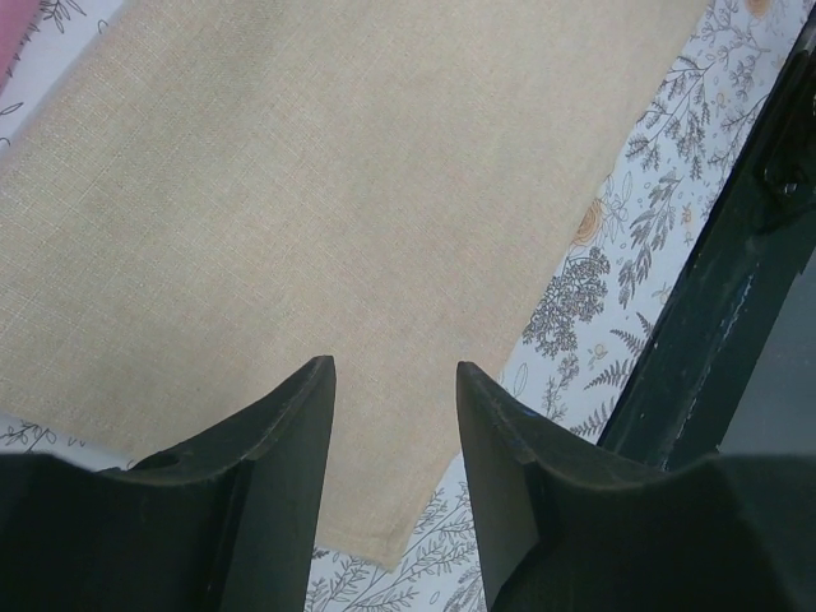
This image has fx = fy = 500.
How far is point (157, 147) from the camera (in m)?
0.203
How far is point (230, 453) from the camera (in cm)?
7.8
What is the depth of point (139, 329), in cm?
20.5
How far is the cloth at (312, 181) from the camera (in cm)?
24.2
